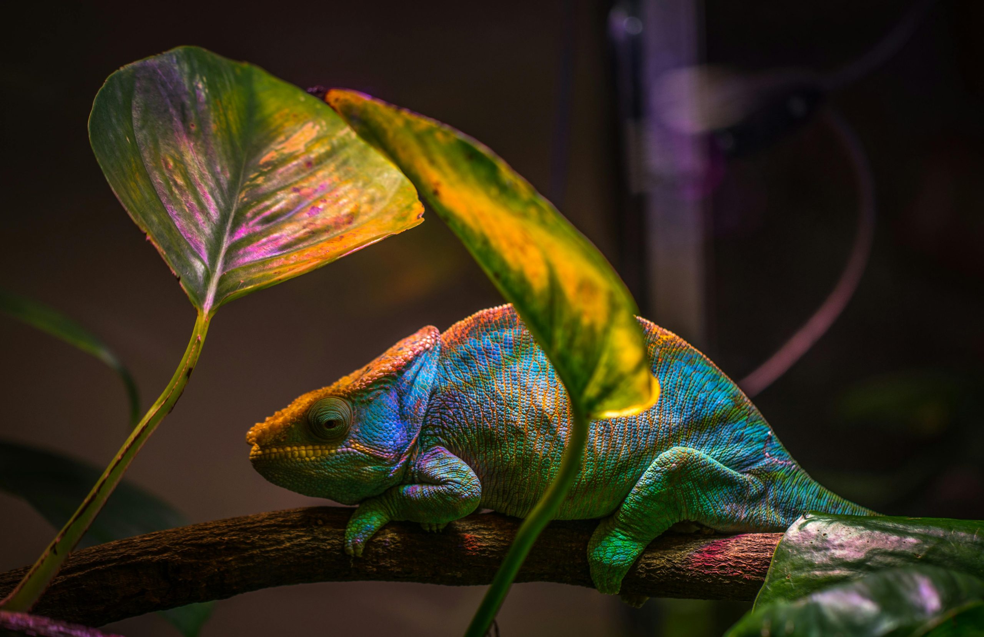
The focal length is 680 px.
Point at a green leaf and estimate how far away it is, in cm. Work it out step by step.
Location: (239, 173)
Opposite edges: (95, 111), (410, 227)
Size in the image = √((410 − 95)² + (227 − 111)²) = 336 px
Actual size ≈ 10.5 cm
Distance from the camera = focal length × actual size / size in the image = 680 × 10.5 / 336 = 21.2 cm
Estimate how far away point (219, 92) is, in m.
0.218
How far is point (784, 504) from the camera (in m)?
0.269
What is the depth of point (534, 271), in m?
0.134
